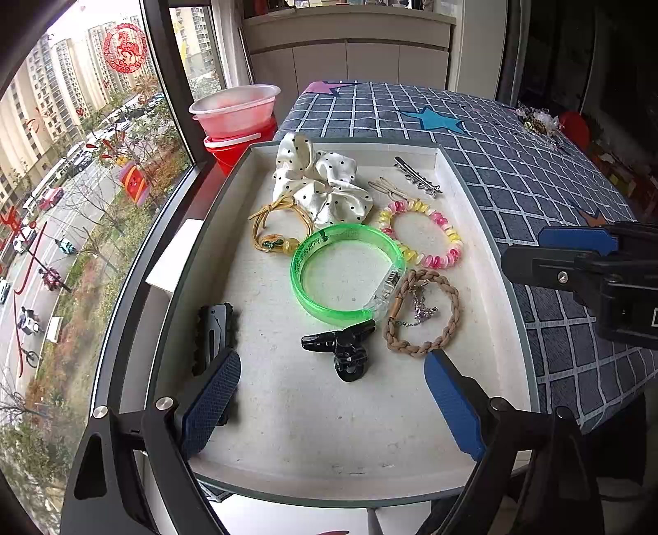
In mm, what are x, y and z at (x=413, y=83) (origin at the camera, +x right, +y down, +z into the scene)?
(464, -1129, 1069)

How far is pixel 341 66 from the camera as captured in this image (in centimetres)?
101.9

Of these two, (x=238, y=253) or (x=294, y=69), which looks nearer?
(x=238, y=253)

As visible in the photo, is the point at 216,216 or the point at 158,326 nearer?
the point at 216,216

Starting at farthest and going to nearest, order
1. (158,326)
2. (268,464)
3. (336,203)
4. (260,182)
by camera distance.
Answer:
(158,326) → (260,182) → (336,203) → (268,464)

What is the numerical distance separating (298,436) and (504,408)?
0.105 metres

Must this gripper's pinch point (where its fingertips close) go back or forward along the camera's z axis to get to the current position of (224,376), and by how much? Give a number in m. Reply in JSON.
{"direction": "back", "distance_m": 0.040}

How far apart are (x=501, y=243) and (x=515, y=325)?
0.349 ft

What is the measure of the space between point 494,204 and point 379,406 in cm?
23.0

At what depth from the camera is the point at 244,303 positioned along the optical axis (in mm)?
169

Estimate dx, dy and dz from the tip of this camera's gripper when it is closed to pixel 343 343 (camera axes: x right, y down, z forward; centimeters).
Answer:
(0.6, -0.2, 0.2)

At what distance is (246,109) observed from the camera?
2.475 ft

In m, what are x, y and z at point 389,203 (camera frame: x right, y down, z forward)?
(0.051, -0.070, 0.216)

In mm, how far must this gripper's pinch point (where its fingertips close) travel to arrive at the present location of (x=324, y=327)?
26

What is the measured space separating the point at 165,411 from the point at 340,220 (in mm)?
169

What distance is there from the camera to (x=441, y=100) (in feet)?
1.365

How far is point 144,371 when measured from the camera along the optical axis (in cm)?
64.4

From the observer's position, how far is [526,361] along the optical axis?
0.343 feet

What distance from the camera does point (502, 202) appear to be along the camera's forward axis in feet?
0.731

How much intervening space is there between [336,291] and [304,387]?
0.066 metres

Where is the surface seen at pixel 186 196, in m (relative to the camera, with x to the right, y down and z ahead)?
(-0.620, -0.360, 0.910)

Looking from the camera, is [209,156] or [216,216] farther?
[209,156]

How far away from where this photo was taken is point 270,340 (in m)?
0.153

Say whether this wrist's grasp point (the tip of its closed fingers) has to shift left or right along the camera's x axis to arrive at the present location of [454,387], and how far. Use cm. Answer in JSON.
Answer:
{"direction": "right", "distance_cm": 4.4}

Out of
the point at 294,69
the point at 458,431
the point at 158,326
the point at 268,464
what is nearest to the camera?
the point at 458,431

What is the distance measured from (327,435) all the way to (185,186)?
1.157 metres

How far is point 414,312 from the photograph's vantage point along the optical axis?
6.16 inches
